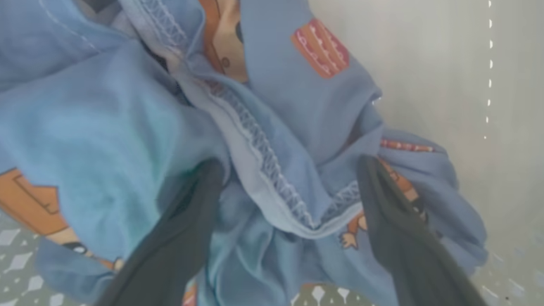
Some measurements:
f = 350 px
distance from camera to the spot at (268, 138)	10.1cm.
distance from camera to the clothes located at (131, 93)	9.1cm.
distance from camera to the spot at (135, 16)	10.0cm.
